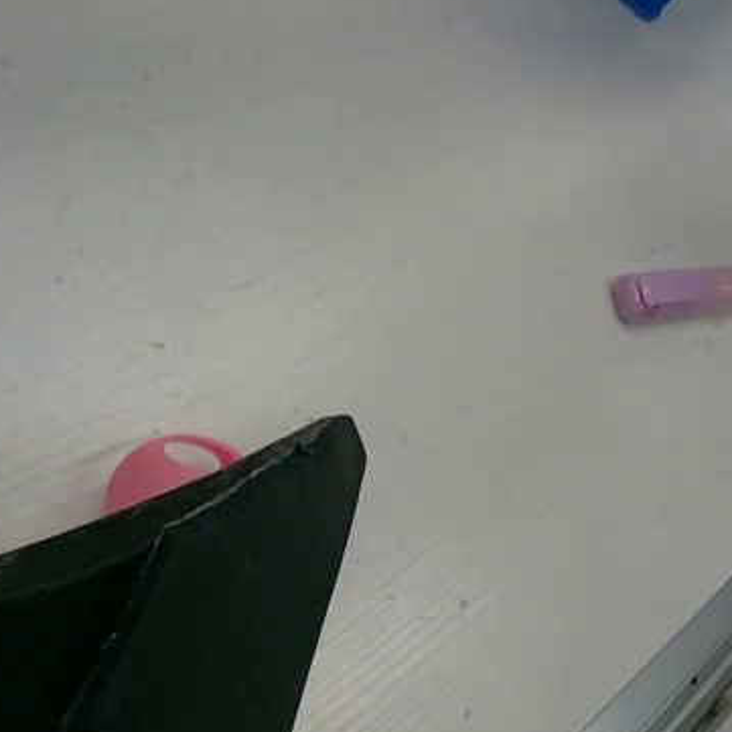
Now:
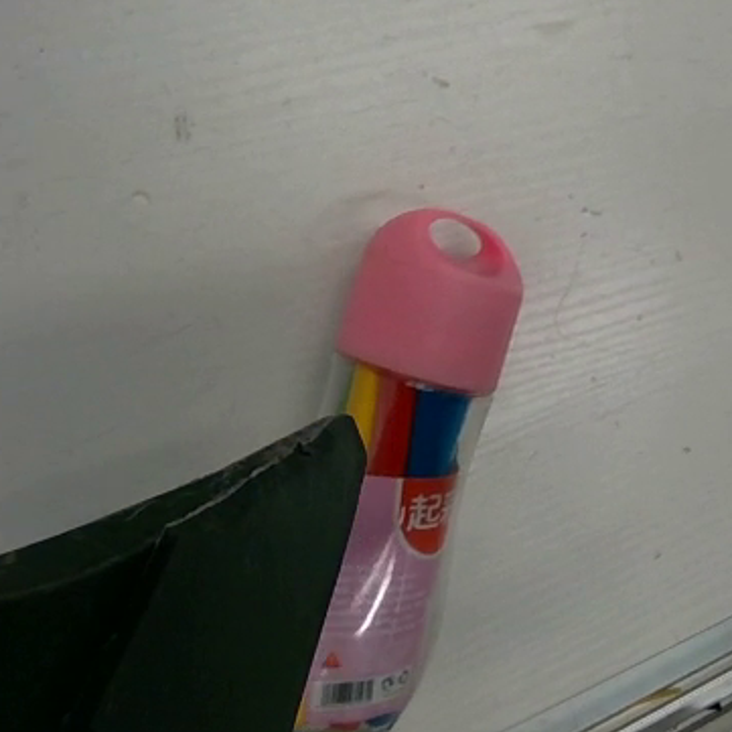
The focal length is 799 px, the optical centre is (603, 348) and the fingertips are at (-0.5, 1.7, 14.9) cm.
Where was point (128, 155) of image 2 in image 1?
out of view
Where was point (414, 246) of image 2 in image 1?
[152, 462]
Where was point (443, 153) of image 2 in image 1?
[170, 401]
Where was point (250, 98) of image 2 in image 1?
out of view
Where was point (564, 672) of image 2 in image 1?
out of view
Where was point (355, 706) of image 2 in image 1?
out of view
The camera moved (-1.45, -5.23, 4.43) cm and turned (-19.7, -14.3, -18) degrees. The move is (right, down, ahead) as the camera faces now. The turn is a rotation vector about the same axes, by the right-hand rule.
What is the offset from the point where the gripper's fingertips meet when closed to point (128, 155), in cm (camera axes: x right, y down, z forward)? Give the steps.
Match in image 1: out of view, so can't triangulate
Depth by eye ≈ 19.2 cm
Right of the camera ≈ -11.6 cm
Down from the camera ≈ -4.7 cm
From the fingertips = (right, down, depth) − fingertips = (-11.6, -4.7, 19.2) − (-0.5, 1.7, 14.9) = (-11.1, -6.4, 4.3) cm
Would the fingertips close on that exact spot? no
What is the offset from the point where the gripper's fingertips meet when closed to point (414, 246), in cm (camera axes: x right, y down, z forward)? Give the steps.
Match in image 1: (152, 462)
Lens distortion: small
With the camera's turn undone = (152, 462) rotated by (19.7, 14.3, 18) degrees = (404, 83)
Disparity in y = 83 − 246 = -163 px
Pixels from centre = 83 − 348 = -265 px
Depth = (focal length × move down − pixels from centre × move ahead) ÷ disparity = (799 × (-5.23) − (-265) × 4.43) ÷ (-163) = (-4178.77 − (-1173.95)) ÷ (-163) = -3004.82 ÷ (-163) = 18.4 cm
Right of the camera = (x − centre x) × depth ÷ focal length = (414 − 603) × 18.4 ÷ 799 = -4.4 cm
Down from the camera = (y − centre y) × depth ÷ focal length = (246 − 348) × 18.4 ÷ 799 = -2.3 cm
From the fingertips = (right, down, depth) − fingertips = (-4.4, -2.3, 18.4) − (-0.5, 1.7, 14.9) = (-3.9, -4.0, 3.5) cm
Would the fingertips close on that exact spot? no
